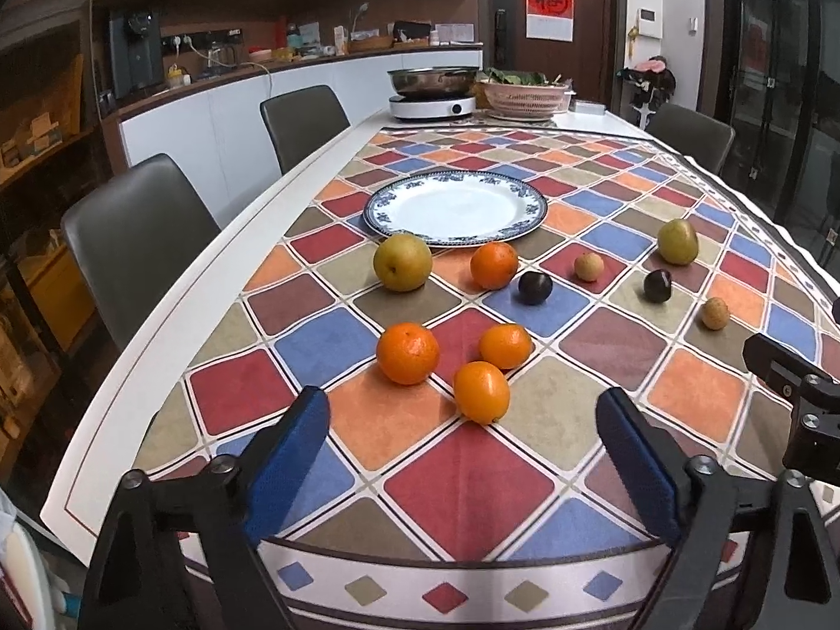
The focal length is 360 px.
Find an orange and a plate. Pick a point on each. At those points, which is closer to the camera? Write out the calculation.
Orange: pixel (409, 350), depth ≈ 21.4 cm
Plate: pixel (452, 209), depth ≈ 43.3 cm
Depths: 21.4 < 43.3
Closer to the camera: orange
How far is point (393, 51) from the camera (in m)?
1.743
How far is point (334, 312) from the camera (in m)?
0.288
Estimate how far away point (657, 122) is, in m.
0.915
